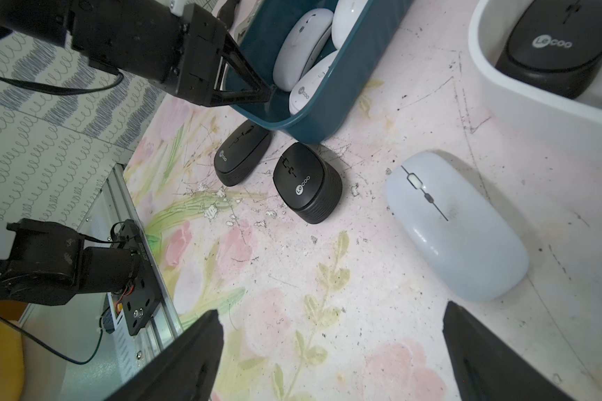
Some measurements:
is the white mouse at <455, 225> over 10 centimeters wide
No.
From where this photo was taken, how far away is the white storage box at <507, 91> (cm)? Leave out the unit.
13.5
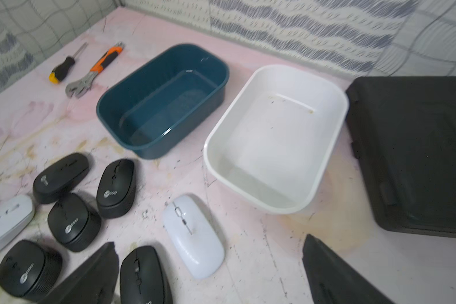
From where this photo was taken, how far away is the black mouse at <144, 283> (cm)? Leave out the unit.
25.2
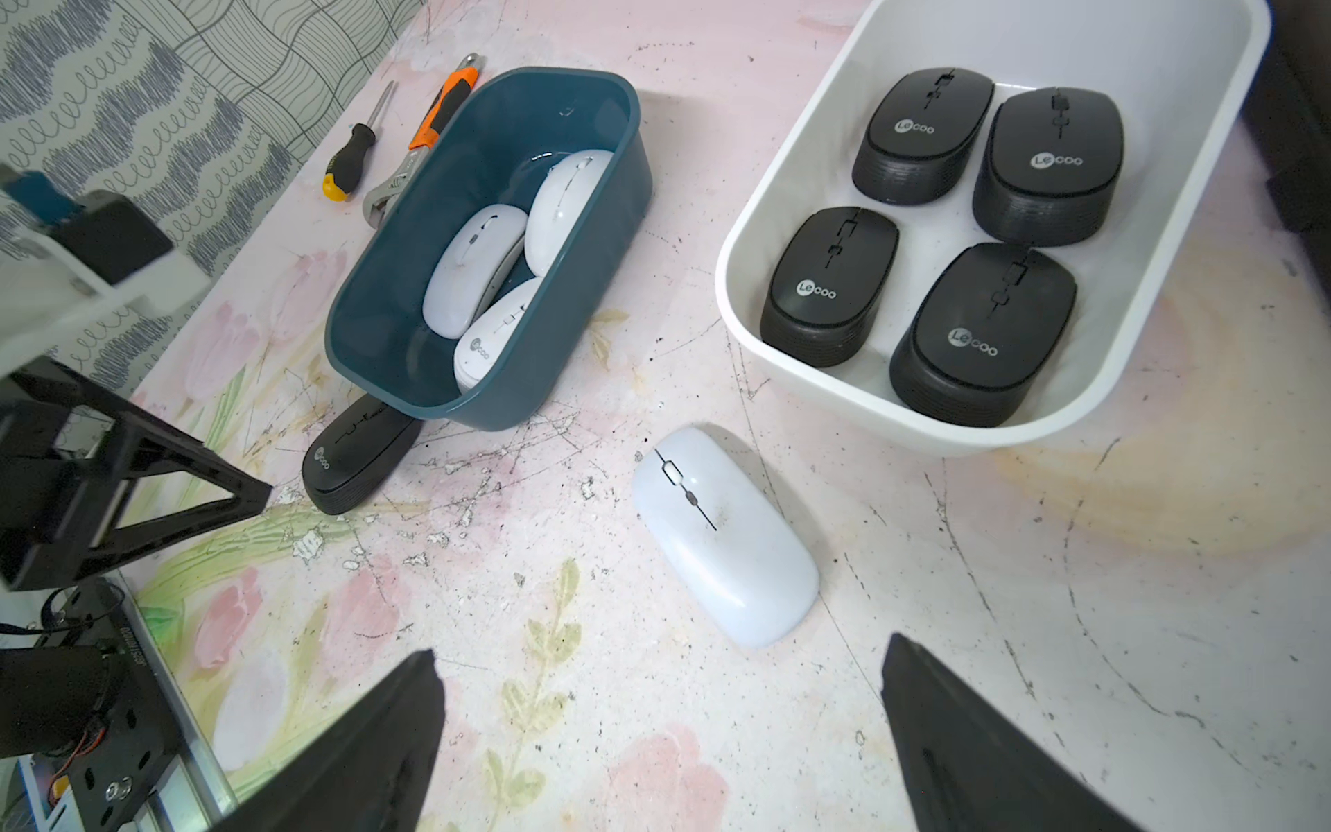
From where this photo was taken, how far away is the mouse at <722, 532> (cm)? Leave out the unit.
22.8
